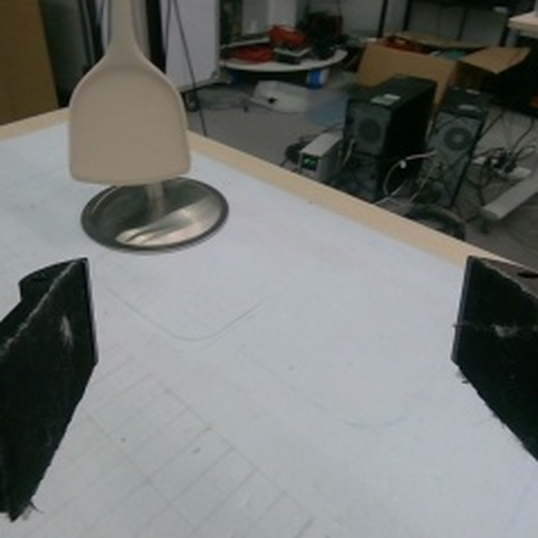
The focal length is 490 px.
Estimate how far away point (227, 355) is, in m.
0.34
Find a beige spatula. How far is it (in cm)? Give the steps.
Pixel: (131, 151)
Endpoints: (75, 93), (178, 93)
Size in the image = 178 - 75 = 103 px
Real size: about 8.7 cm
Depth = focal length * real size / size in the image = 490 * 8.7 / 103 = 41.4 cm
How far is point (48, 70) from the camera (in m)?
1.94
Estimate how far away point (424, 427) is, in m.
0.29
